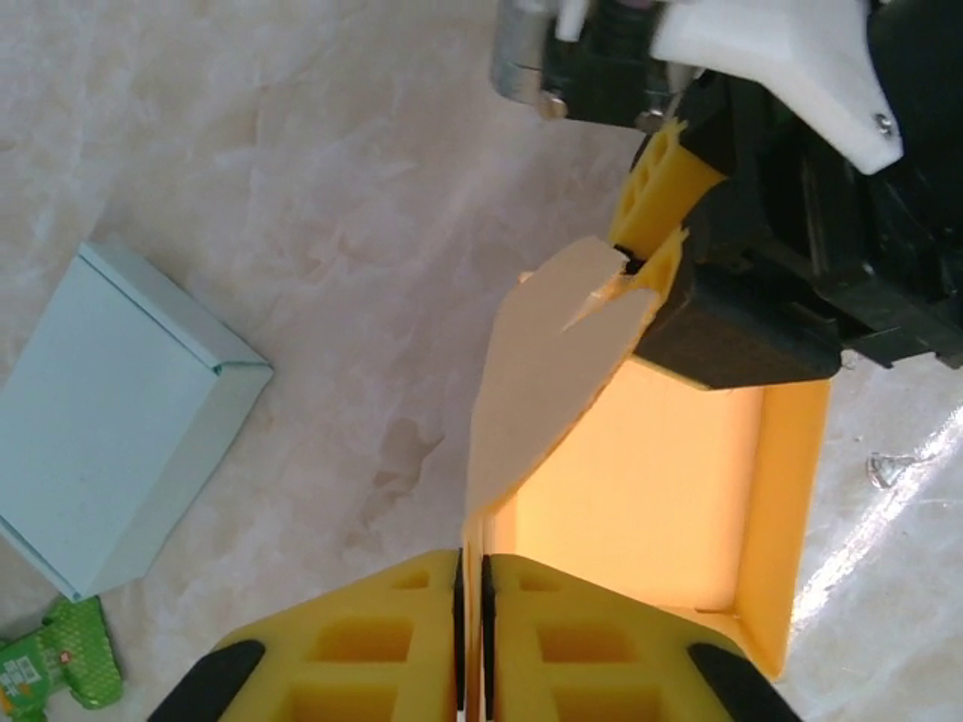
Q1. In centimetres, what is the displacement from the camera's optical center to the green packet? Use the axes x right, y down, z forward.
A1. (-23.6, 17.7, 33.0)

